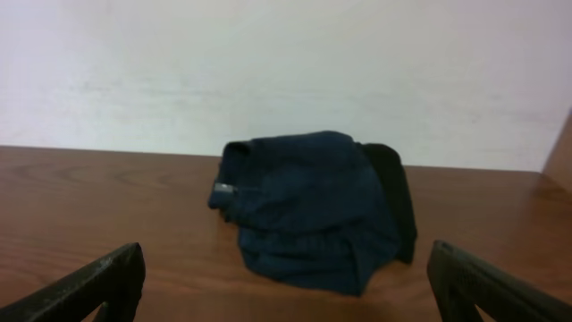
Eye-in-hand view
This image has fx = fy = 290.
The sideways correction needed to align the end effector with the blue garment @ (298, 192) is 2.1 centimeters right.
In the pointing direction, the distance still to close between the jaws and the blue garment @ (298, 192) is 29.5 centimeters.
